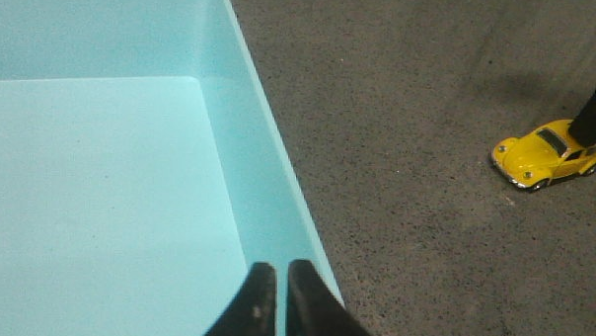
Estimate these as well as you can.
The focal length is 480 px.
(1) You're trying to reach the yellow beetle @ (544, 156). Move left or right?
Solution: right
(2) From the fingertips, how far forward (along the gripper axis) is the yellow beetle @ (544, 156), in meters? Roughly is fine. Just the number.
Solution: 0.27
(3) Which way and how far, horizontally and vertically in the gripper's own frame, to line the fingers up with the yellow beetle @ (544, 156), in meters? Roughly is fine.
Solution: 0.21 right, 0.05 down
